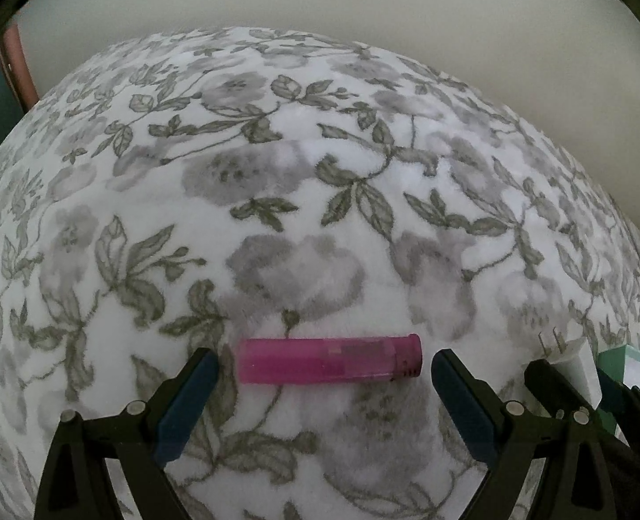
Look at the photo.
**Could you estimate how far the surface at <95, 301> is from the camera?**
Approx. 11.2 centimeters.

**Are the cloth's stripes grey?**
It has flowers and leaves, not stripes.

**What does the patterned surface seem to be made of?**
It seems to be made of soft fabric.

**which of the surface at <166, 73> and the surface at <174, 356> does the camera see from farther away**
The surface at <166, 73>.

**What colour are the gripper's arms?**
The gripper's arms are black.

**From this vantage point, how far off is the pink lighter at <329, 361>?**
Approx. 10.6 centimeters.

